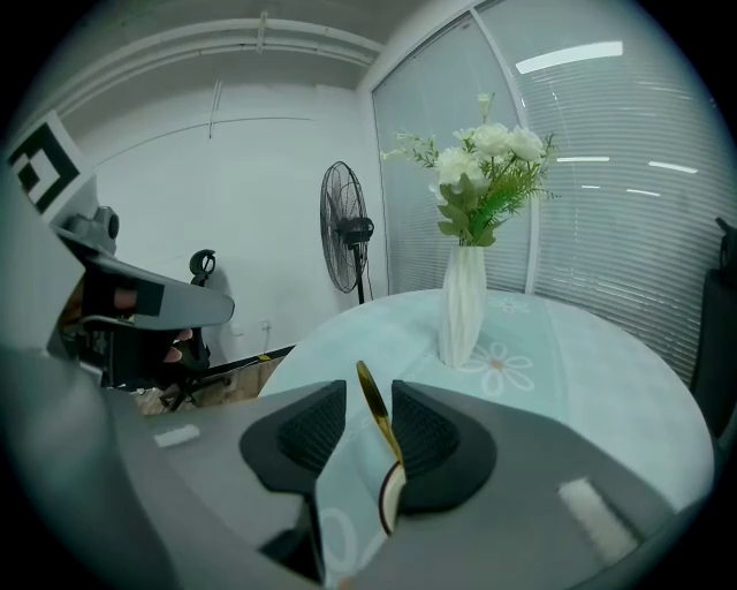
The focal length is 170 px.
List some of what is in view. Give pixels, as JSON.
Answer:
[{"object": "gold spoon", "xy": [378, 414]}]

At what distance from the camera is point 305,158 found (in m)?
1.196

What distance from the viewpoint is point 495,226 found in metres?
0.191

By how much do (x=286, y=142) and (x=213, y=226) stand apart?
89.9 cm

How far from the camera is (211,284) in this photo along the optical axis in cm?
109.0

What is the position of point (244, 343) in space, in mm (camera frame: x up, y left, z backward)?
(-437, 1102, -1321)

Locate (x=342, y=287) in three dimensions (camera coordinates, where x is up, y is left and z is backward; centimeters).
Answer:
(5.0, 18.0, -118.1)

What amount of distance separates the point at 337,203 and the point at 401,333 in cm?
96.4

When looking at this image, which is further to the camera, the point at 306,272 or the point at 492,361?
the point at 306,272

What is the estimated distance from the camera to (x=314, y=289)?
1523 millimetres

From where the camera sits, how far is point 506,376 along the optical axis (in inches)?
9.38

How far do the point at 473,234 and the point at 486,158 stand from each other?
0.318 ft

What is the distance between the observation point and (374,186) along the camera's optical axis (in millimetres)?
1366

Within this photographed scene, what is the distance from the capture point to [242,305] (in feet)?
4.090

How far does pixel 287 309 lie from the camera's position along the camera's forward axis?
1442 millimetres

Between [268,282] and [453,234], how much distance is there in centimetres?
143.8

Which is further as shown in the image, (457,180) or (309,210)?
(309,210)

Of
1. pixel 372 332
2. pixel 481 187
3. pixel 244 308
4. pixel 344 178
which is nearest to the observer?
pixel 481 187
